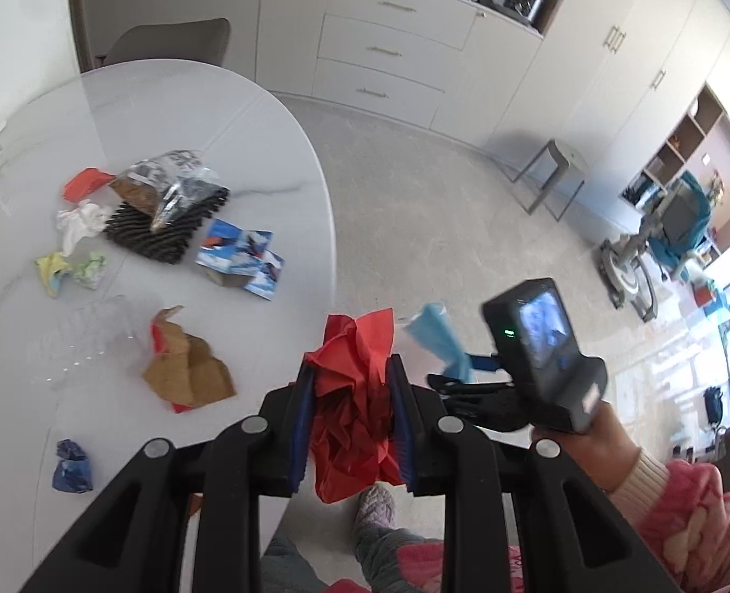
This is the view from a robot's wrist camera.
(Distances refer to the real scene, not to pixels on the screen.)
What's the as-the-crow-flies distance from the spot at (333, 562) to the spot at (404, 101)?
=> around 2250 mm
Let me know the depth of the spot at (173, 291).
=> around 276 mm
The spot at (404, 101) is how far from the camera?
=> around 1691 mm
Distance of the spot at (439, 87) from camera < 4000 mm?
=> yes
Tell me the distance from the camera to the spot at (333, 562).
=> around 730 mm
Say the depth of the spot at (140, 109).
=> around 402 mm
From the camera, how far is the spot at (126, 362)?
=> around 231 mm
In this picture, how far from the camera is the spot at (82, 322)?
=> around 232 mm
